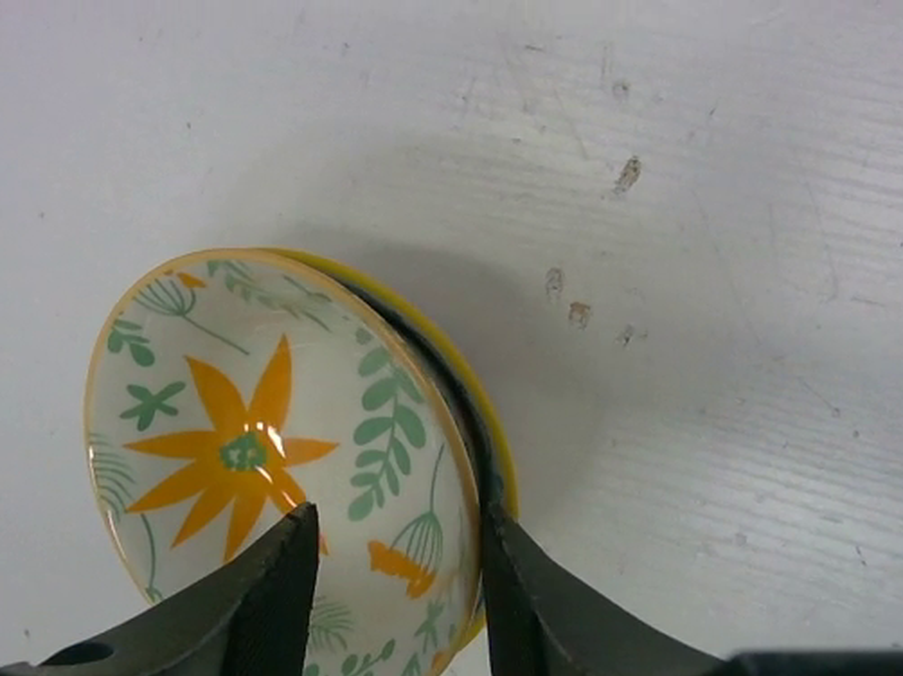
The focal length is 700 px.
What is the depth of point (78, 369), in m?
0.275
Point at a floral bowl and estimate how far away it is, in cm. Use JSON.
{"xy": [250, 394], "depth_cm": 21.2}
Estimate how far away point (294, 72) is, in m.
0.201
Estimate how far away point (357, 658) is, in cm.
18.5
